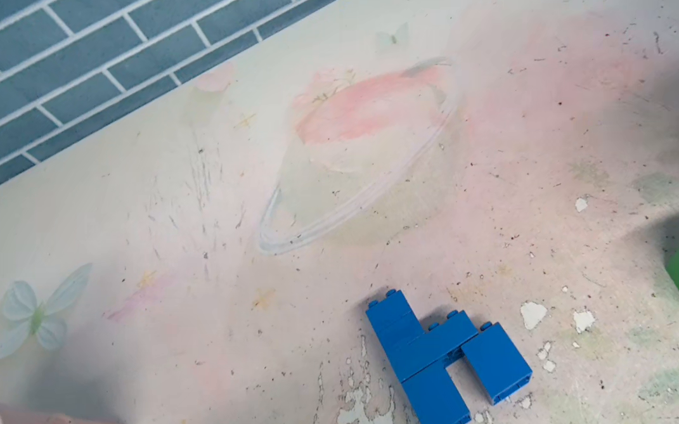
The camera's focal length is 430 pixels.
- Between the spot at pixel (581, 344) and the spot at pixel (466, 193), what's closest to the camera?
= spot at pixel (581, 344)
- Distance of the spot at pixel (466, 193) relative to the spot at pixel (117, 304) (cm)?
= 34.9
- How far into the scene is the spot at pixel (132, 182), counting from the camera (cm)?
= 52.0
